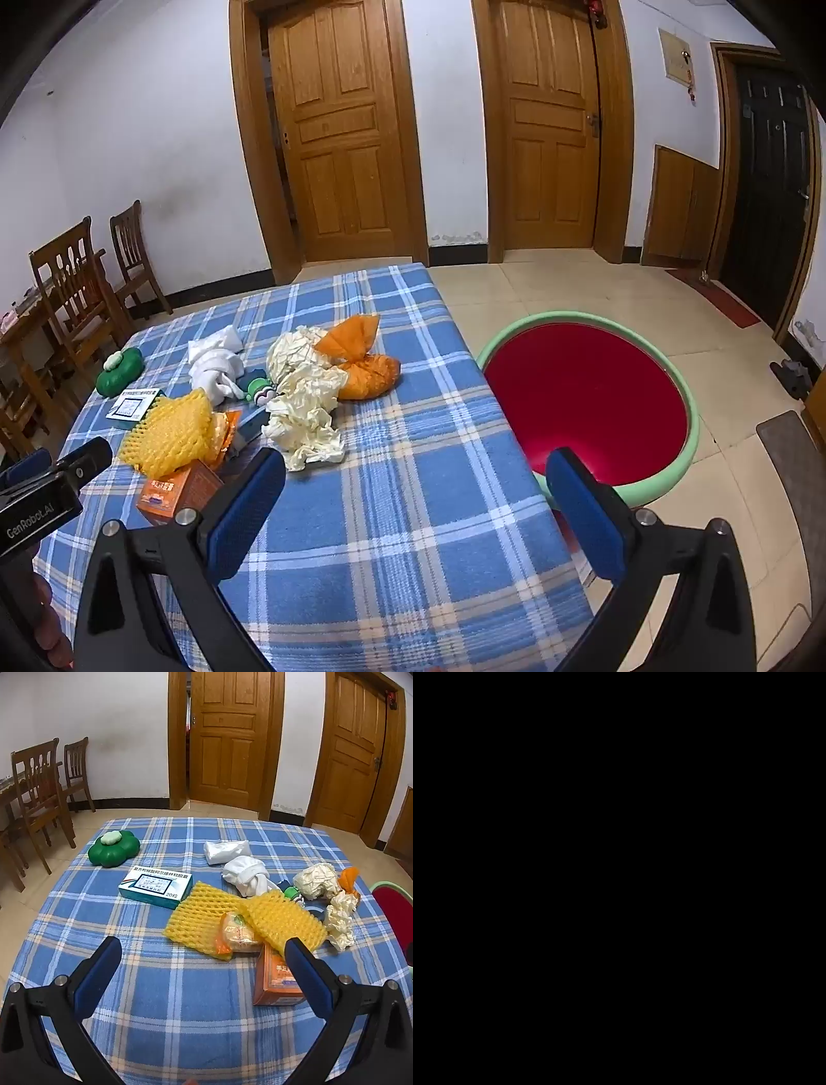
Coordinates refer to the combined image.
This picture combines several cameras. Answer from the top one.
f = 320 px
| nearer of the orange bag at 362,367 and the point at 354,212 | the orange bag at 362,367 |
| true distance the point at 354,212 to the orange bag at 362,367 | 1.91 m |
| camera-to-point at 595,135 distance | 1.46 m |
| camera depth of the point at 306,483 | 0.20 m |
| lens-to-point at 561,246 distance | 1.99 m |
